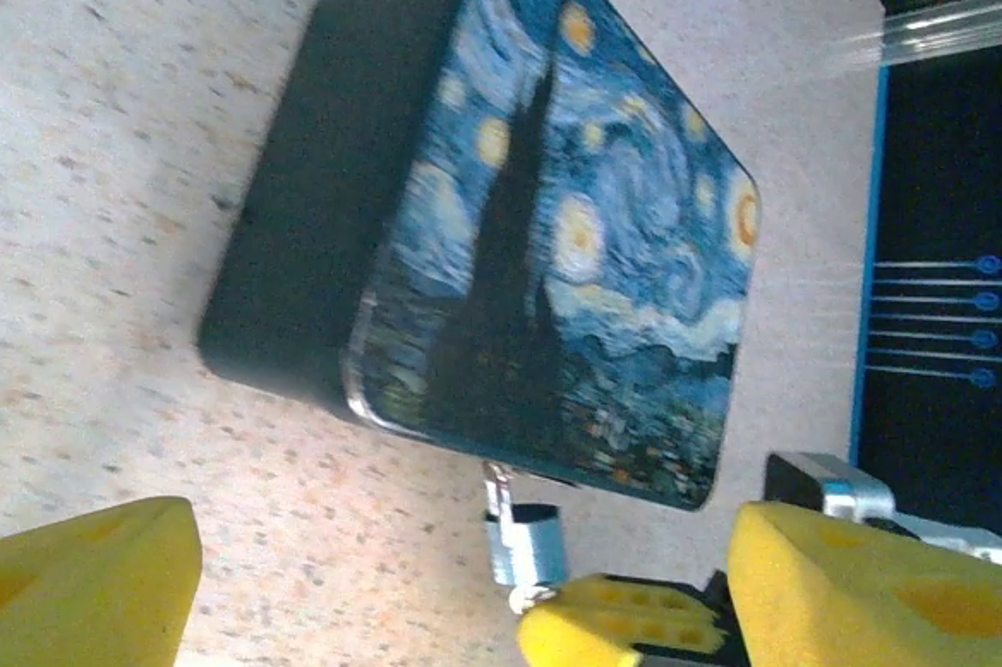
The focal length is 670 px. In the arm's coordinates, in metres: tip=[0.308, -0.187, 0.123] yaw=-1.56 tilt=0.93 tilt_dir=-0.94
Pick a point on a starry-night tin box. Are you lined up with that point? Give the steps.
Starry-night tin box: pixel (493, 246)
Going straight down, the gripper lands at: (140, 423)
Offset right in the image ≈ 0.049 m
Offset up in the image ≈ 0.044 m
Image right, in the arm's axes = (cos(yaw), sin(yaw)) = (cos(-1.56), sin(-1.56)) = (0.011, -1.000)
Image up, in the arm's axes = (-sin(yaw), cos(yaw)) = (1.000, 0.011)
Move = offset right × image right + offset up × image up = 0.049 × (0.011, -1.000) + 0.044 × (1.000, 0.011) = (0.045, -0.049) m
Target = tip + move = (0.308, -0.187) + (0.045, -0.049) = (0.353, -0.236) m
Distance to move = √(0.045² + (-0.049)²) = 0.067 m
Lined up (within 0.02 m)? 0.067 ≥ 0.02, so no
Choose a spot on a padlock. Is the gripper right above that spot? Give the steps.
Padlock: pixel (524, 530)
Going straight down, the gripper lands at: (140, 423)
Offset right in the image ≈ 0.104 m
Offset up in the image ≈ -0.042 m
Image right, in the arm's axes = (cos(yaw), sin(yaw)) = (cos(-1.56), sin(-1.56)) = (0.011, -1.000)
Image up, in the arm's axes = (-sin(yaw), cos(yaw)) = (1.000, 0.011)
Move = offset right × image right + offset up × image up = 0.104 × (0.011, -1.000) + (-0.042) × (1.000, 0.011) = (-0.041, -0.104) m
Target = tip + move = (0.308, -0.187) + (-0.041, -0.104) = (0.267, -0.291) m
Distance to move = √((-0.041)² + (-0.104)²) = 0.112 m
Lined up (within 0.02 m)? 0.112 ≥ 0.02, so no
